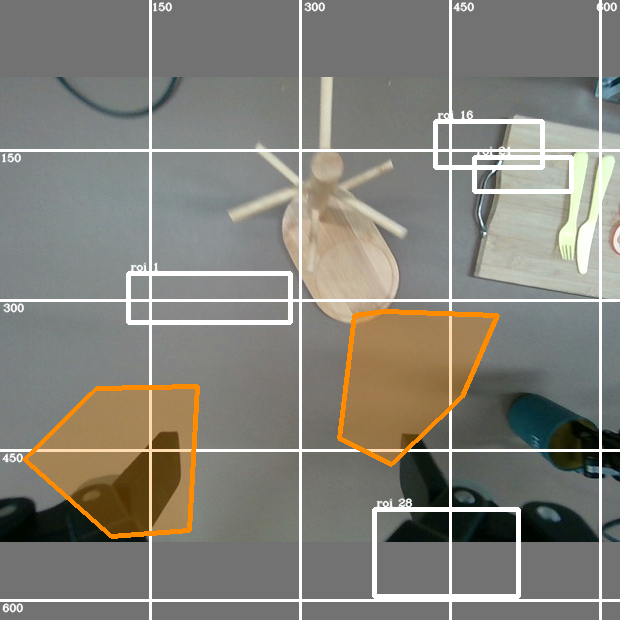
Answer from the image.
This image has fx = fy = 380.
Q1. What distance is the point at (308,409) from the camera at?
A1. Approx. 613 millimetres

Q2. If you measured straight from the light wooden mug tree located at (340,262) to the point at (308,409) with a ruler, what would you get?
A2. Approx. 243 millimetres

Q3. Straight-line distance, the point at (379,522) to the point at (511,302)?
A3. Approx. 433 millimetres

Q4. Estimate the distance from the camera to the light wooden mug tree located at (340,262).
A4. Approx. 571 millimetres

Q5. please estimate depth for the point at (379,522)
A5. Approx. 645 millimetres

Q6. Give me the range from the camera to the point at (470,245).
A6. Approx. 583 millimetres

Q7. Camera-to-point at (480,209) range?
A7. Approx. 571 millimetres

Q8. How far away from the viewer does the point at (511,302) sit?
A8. Approx. 598 millimetres

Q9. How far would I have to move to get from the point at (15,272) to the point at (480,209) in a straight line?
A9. Approx. 715 millimetres

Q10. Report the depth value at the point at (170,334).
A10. Approx. 589 millimetres

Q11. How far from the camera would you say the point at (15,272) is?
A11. Approx. 568 millimetres

